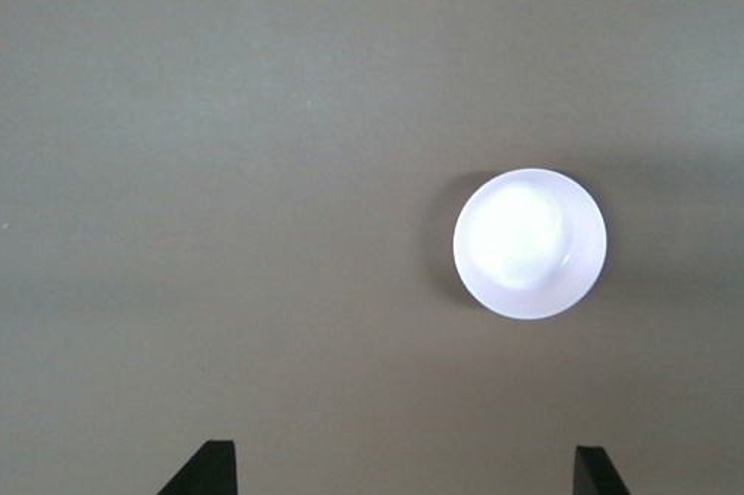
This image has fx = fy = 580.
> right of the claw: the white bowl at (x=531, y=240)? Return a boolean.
True
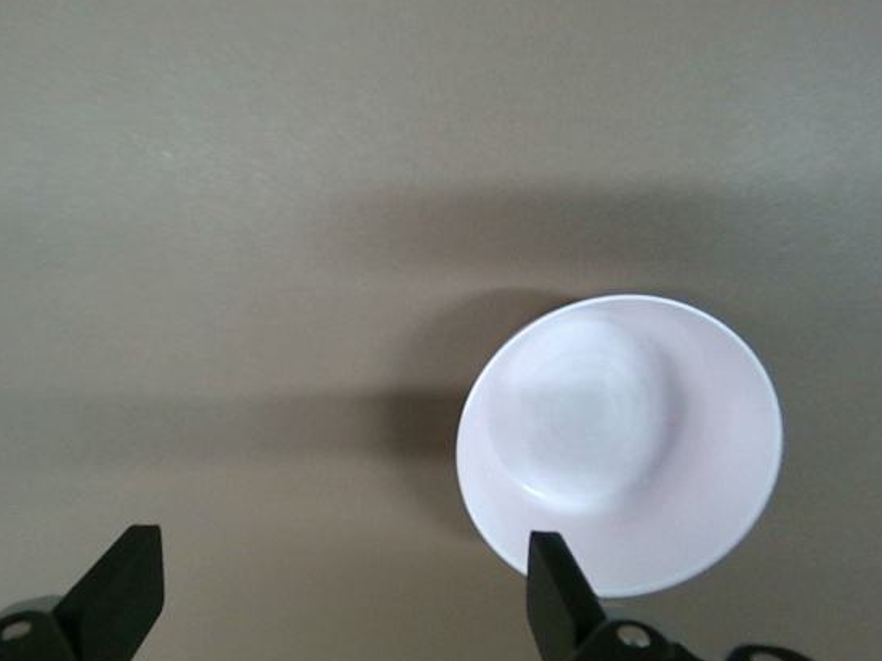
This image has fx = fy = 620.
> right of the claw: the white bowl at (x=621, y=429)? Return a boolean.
True
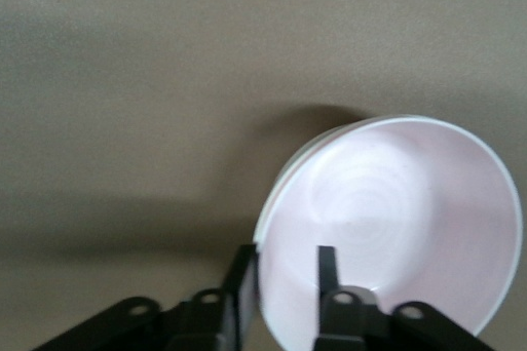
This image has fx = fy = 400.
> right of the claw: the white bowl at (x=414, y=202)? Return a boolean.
True
